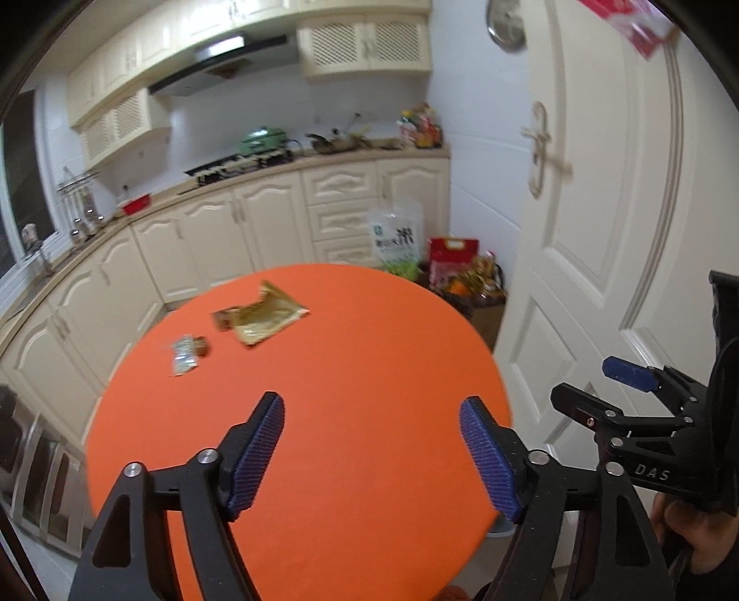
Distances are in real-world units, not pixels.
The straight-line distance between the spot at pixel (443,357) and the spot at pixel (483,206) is 110.8cm.
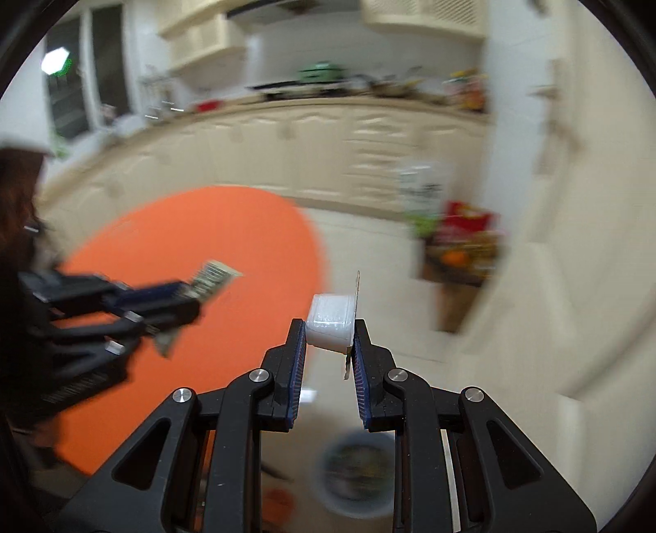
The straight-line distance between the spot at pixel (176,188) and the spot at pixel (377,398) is 208.8cm.
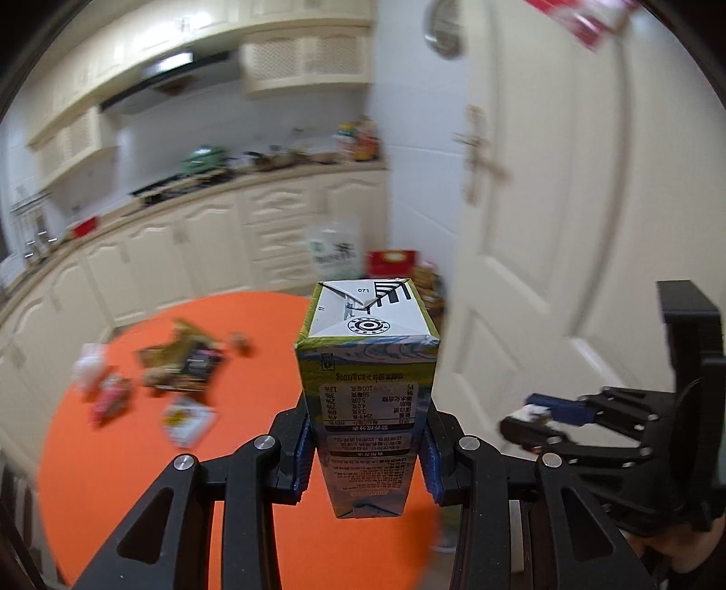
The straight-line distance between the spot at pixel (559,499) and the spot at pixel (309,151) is 210.1cm.
